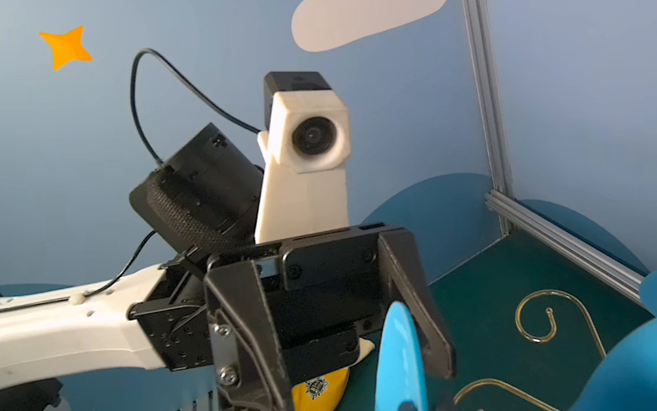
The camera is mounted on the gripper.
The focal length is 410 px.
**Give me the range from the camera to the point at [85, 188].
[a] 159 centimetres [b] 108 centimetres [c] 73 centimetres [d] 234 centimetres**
c

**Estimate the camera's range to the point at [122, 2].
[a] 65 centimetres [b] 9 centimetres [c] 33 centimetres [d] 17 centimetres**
a

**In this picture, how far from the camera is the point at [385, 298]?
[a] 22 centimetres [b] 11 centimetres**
a

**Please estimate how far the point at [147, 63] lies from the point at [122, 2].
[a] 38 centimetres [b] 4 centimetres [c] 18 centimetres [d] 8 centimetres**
d

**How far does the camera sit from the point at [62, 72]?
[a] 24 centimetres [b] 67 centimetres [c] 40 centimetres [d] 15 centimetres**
b

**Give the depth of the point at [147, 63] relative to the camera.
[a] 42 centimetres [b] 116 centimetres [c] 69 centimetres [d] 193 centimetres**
c

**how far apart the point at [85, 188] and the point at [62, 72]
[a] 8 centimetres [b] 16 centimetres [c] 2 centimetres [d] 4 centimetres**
b

